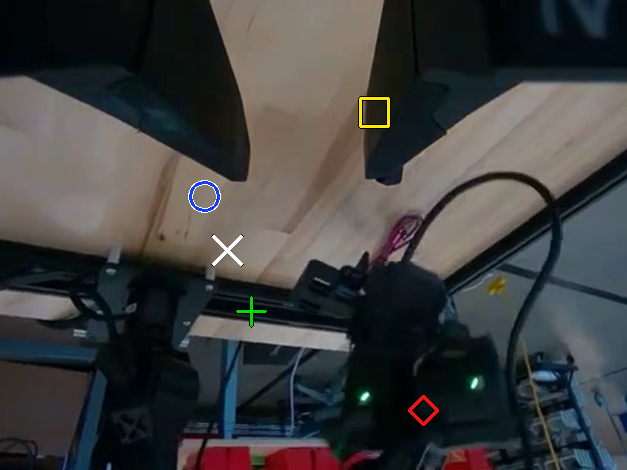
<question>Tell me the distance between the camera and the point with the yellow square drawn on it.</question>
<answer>about 3.4 inches</answer>
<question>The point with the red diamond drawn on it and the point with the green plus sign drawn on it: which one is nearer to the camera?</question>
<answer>the point with the red diamond drawn on it</answer>
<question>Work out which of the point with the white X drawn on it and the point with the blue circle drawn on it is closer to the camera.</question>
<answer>the point with the blue circle drawn on it</answer>
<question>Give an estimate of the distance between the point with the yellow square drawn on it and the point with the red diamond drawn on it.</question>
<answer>about 10.7 inches</answer>
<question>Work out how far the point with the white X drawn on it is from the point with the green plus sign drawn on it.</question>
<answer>about 5.4 inches</answer>
